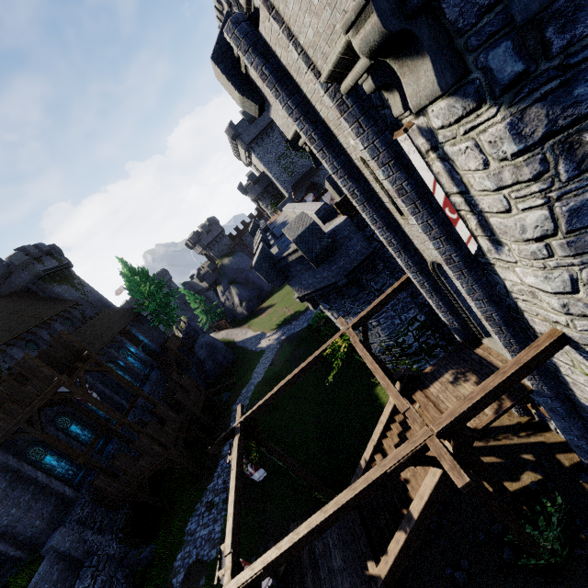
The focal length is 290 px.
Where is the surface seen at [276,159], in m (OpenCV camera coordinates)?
(-2.70, -20.27, 44.28)

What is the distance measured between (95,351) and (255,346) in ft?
60.7

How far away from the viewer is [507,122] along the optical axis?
381 centimetres

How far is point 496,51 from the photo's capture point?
343 cm

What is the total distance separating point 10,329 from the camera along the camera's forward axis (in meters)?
28.1

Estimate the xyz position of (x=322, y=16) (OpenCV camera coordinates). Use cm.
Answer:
(39, -388, 411)

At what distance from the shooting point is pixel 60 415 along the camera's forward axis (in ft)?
75.0

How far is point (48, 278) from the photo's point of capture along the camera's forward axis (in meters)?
36.3

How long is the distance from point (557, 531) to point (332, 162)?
38.2 feet

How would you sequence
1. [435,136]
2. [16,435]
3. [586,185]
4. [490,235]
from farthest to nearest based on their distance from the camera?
1. [16,435]
2. [490,235]
3. [435,136]
4. [586,185]

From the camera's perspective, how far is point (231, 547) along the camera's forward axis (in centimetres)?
787

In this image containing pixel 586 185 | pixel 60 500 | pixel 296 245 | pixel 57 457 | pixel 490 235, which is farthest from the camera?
pixel 57 457

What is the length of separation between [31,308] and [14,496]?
2238 cm

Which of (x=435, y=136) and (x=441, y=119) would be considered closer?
(x=441, y=119)

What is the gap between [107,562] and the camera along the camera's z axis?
17.3 metres

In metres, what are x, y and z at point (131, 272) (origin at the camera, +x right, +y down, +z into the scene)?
(-23.73, -3.16, 43.03)

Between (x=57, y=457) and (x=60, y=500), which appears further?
(x=57, y=457)

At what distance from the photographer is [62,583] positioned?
15789 mm

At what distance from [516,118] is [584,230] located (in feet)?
6.41

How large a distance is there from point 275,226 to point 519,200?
1338 inches

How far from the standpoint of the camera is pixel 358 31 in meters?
3.44

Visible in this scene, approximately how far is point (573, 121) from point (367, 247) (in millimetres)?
10590

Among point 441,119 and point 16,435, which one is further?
point 16,435
